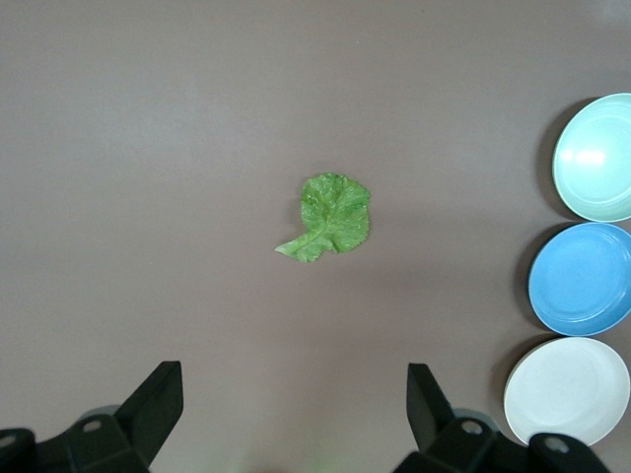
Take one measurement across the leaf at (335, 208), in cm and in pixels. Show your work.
Real span ≈ 14.3 cm
Edges: (313, 260), (349, 179)
Span in pixels = √((349 − 313)² + (260 − 179)²) = 89 px
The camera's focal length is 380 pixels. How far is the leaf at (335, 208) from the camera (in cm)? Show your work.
Distance from the camera = focal length × real span ÷ span in pixels = 380 × 14.3 ÷ 89 = 61.1 cm
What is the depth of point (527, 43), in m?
0.582
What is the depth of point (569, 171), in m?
0.612
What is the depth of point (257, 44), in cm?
56.7
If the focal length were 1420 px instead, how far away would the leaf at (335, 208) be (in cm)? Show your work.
Distance from the camera = focal length × real span ÷ span in pixels = 1420 × 14.3 ÷ 89 = 228.2 cm
